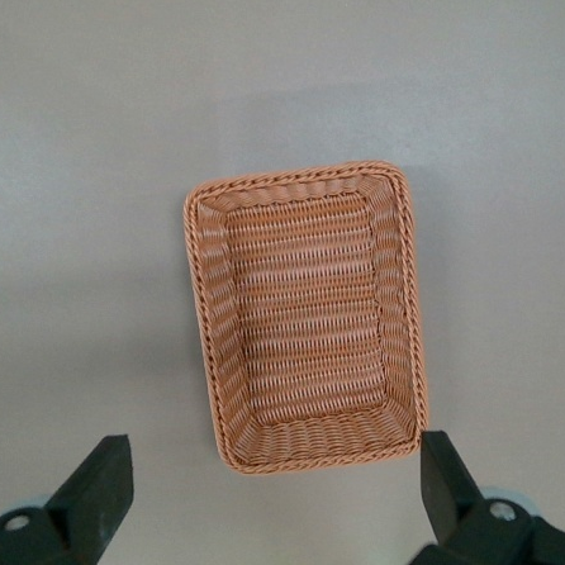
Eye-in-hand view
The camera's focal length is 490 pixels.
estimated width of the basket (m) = 0.242
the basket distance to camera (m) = 0.586
